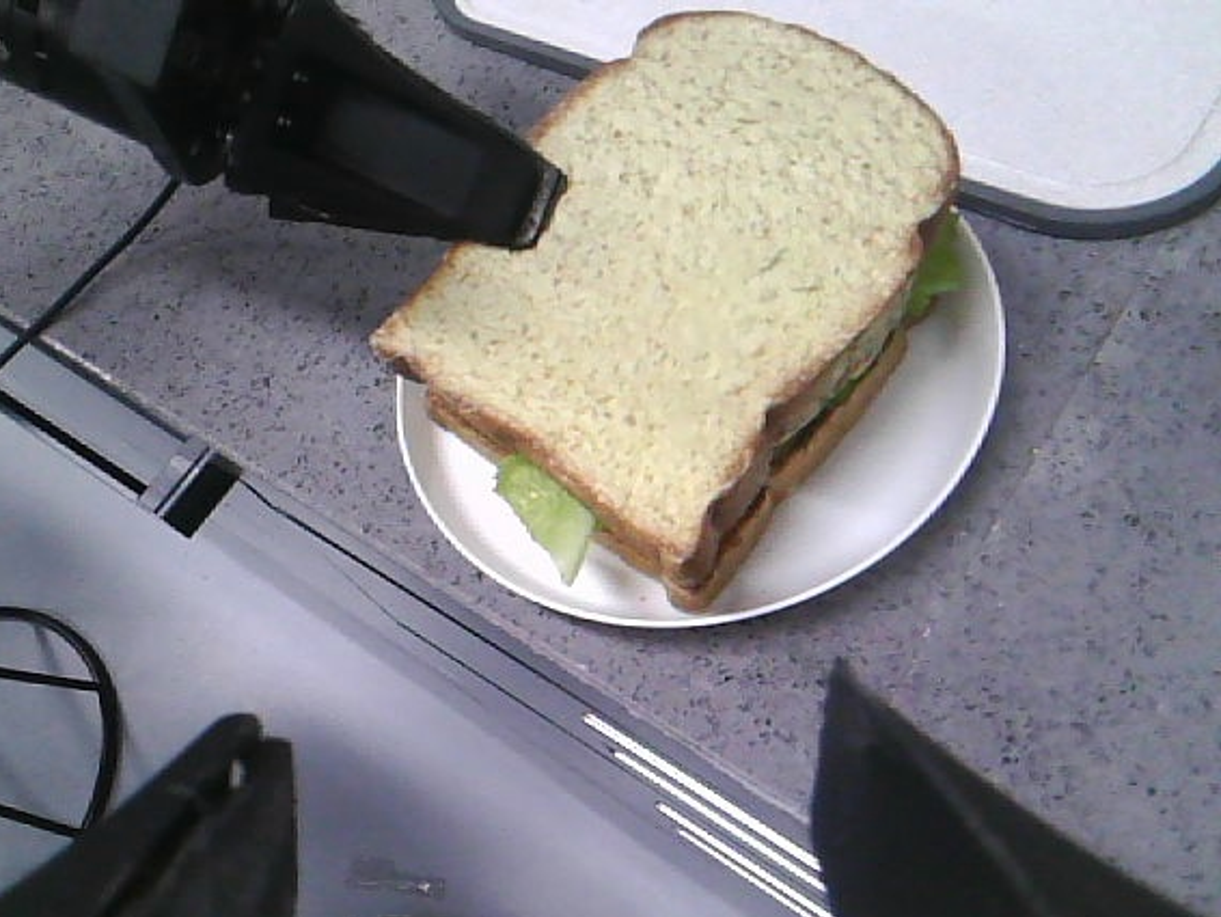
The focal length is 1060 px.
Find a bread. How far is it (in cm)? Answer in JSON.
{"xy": [717, 275], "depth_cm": 27.6}
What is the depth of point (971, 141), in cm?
34.6
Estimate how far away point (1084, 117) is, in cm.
33.9
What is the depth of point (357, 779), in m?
1.288
